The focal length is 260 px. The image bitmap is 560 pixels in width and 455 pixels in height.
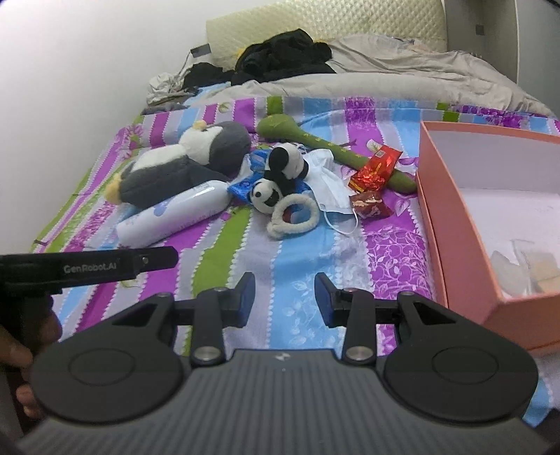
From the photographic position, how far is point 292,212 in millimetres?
376

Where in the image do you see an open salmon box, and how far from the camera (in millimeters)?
(455,217), 193 millimeters

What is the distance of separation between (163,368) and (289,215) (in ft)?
1.10

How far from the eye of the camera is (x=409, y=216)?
1.131 feet

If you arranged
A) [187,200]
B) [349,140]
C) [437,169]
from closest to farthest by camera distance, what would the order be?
[437,169]
[187,200]
[349,140]

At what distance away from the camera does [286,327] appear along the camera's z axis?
0.845ft

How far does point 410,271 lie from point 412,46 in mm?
1181

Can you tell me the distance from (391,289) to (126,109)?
1818mm

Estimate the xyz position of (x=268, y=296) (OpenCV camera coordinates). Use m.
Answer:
(-0.018, 0.094, 0.293)

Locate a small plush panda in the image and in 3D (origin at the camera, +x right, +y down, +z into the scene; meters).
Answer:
[277, 182], at (-0.010, -0.047, 0.368)

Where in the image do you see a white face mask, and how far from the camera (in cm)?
(329, 182), 41.5 cm

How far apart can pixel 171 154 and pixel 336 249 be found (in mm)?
363

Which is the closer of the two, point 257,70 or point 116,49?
point 257,70

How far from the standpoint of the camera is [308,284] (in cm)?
29.6

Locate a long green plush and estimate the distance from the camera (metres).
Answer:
(315,140), 0.529 metres

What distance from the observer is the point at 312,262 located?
30.8 centimetres

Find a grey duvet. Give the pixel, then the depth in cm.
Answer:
(403, 81), 60.5 cm

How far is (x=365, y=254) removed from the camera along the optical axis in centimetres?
30.1

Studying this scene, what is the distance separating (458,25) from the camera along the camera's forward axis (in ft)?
4.05

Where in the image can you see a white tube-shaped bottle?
[172,217]

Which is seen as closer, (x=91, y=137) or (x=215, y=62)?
(x=91, y=137)

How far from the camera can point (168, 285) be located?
0.32 metres

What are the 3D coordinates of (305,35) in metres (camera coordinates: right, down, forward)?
(0.102, -0.856, 1.017)
